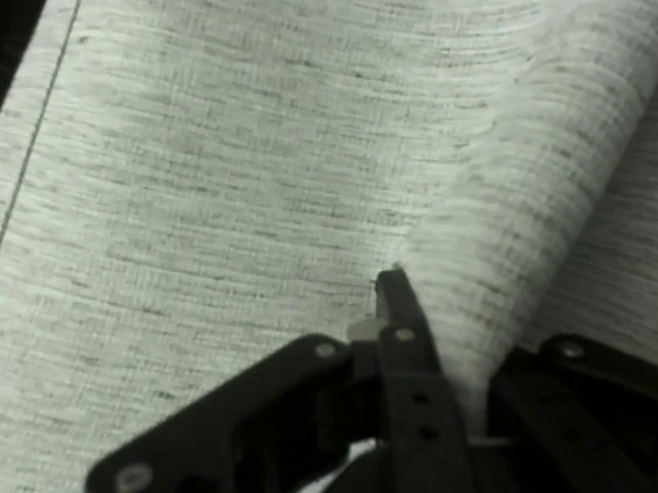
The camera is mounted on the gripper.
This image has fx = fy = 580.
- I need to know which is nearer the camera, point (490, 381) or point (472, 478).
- Point (472, 478)
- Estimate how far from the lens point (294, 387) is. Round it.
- Approximately 11 cm
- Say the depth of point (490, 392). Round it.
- Approximately 11 cm
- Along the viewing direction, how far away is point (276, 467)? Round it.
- Approximately 11 cm
